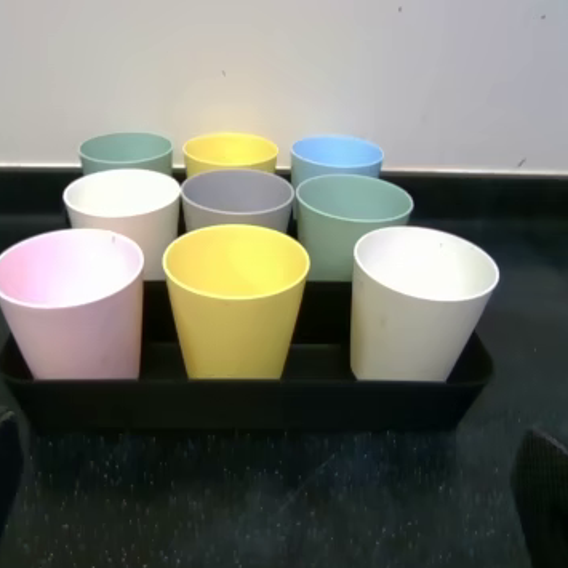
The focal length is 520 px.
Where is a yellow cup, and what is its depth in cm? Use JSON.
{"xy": [236, 264], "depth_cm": 31.5}
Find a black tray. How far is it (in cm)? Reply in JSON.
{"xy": [317, 400], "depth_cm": 28.3}
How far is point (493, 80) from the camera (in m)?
0.47
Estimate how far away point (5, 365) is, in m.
0.28
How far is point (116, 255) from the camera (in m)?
0.29
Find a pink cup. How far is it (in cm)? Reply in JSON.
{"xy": [64, 277], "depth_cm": 29.7}
